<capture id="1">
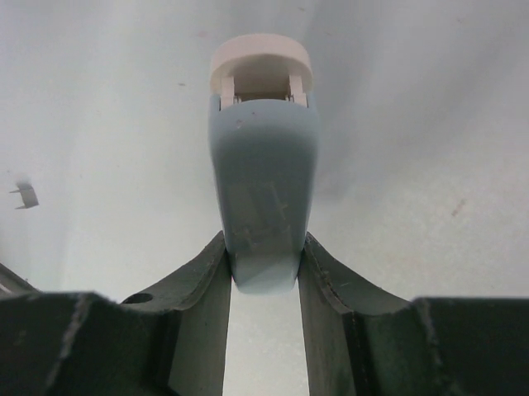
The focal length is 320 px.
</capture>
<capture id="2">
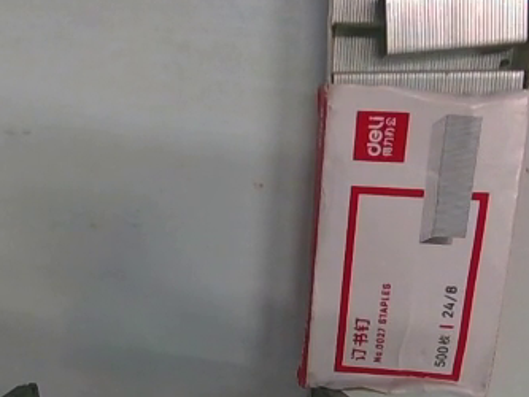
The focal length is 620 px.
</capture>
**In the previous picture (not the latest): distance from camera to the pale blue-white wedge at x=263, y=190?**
93 millimetres.

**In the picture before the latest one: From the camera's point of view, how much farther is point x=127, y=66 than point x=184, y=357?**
112 millimetres, approximately.

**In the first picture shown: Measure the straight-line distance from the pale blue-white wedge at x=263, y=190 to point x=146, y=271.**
About 162 millimetres, straight-line.

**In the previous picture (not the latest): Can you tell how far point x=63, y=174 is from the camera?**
Close to 216 millimetres.

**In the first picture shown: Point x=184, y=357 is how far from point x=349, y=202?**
It's about 119 millimetres.

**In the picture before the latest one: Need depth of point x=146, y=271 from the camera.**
Roughly 222 millimetres from the viewpoint.

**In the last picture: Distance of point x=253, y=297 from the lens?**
Approximately 151 millimetres.

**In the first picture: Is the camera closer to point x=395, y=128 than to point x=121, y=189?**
yes

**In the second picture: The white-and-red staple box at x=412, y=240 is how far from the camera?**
Maybe 134 millimetres.

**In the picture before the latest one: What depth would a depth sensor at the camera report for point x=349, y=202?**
That's 164 millimetres.

